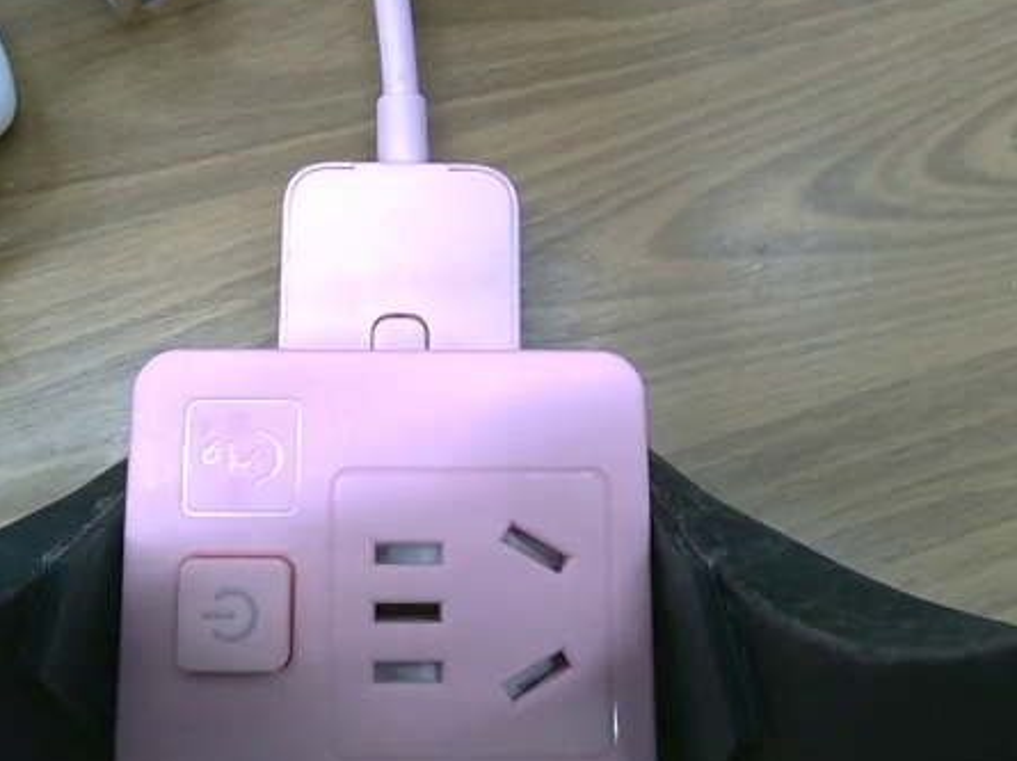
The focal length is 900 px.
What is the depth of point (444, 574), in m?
0.098
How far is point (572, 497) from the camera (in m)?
0.101
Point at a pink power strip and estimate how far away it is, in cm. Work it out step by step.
Location: (385, 650)
Edges: (124, 617), (647, 617)
Size in pixels = 647 - 124 = 523 px
Actual size ~ 5.8 cm
Depth = focal length * actual size / size in pixels = 900 * 5.8 / 523 = 10.0 cm
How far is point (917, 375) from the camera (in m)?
0.190
